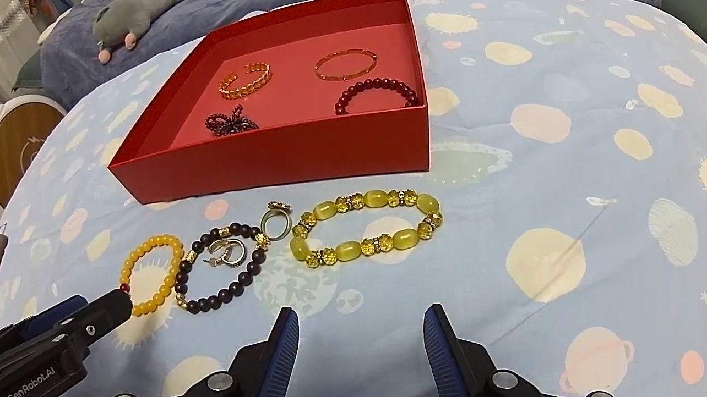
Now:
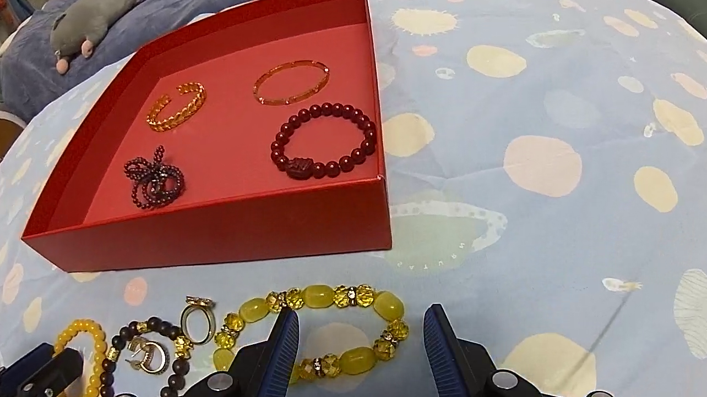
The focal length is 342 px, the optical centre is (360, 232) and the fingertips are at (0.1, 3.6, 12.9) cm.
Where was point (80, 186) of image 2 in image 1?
[163, 128]
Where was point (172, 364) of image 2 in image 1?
[251, 255]
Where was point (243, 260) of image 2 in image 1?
[313, 180]
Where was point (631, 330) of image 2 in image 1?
[610, 231]
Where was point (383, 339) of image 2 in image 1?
[424, 223]
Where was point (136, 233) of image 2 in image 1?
[219, 159]
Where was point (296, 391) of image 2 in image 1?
[358, 263]
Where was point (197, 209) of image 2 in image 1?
[279, 130]
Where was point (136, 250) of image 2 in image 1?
[218, 175]
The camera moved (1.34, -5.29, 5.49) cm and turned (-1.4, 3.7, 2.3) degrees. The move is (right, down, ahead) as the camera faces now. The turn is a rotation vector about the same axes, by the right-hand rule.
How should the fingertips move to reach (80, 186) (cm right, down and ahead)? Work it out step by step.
Same point in image 1: (163, 128)
Lens distortion: too large to triangulate
Estimated depth ≈ 20.4 cm
Right of the camera ≈ -22.6 cm
Down from the camera ≈ -3.7 cm
From the fingertips = (right, down, depth) − fingertips = (-22.6, -3.7, 20.4) − (0.1, 3.6, 12.9) = (-22.7, -7.3, 7.5) cm
Between the fingers? no
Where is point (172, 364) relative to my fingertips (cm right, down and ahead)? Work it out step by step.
Same point in image 1: (251, 255)
Lens distortion: too large to triangulate
Estimated depth ≈ 13.7 cm
Right of the camera ≈ -9.0 cm
Down from the camera ≈ 6.4 cm
From the fingertips = (right, down, depth) − fingertips = (-9.0, 6.4, 13.7) − (0.1, 3.6, 12.9) = (-9.1, 2.8, 0.8) cm
Between the fingers? no
